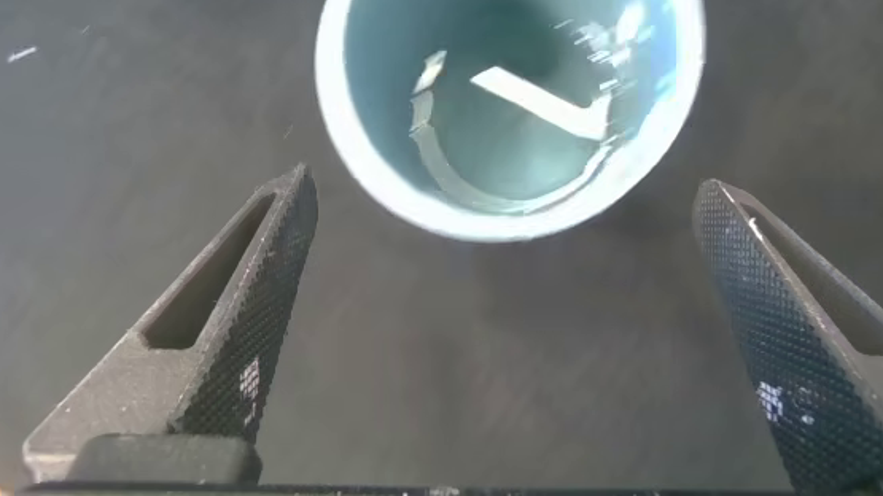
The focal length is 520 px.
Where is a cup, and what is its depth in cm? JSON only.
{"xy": [562, 115], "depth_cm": 19.0}
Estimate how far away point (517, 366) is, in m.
0.202
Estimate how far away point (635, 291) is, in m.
0.197
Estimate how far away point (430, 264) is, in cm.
20.5
